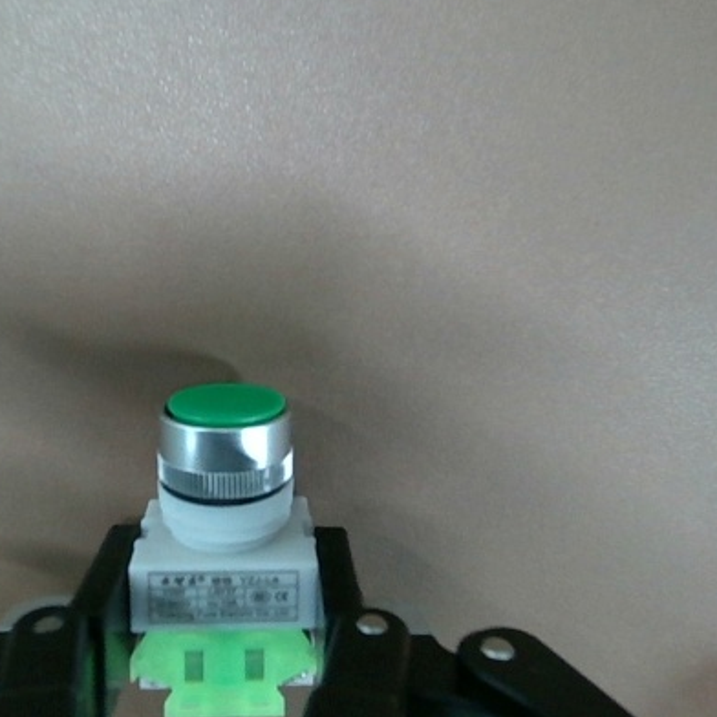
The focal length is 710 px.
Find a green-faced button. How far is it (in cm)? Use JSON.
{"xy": [222, 406], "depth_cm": 14.0}
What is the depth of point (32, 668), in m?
0.102
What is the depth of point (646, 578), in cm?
17.4
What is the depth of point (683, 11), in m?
0.149
